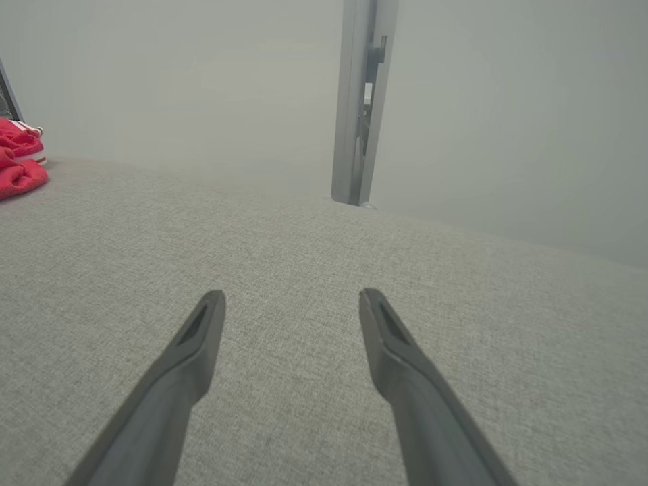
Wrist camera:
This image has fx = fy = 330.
how far away is the grey post at column 358, row 101 from the camera in this shot
(in cm) 57.2
Between the surface at column 296, row 298 and the surface at column 522, row 129, which is nearer the lens? surface at column 296, row 298
How much distance separates the camera from the surface at column 530, row 220 in cm? 55.0
Work out how far the surface at column 534, row 277 is from the camera's viewpoint. (in cm) 23.7
How far is the grey post at column 358, row 101 from the surface at column 522, row 129 in cm? 24.2
Report the depth value at the surface at column 557, row 125. (in cm) 48.7
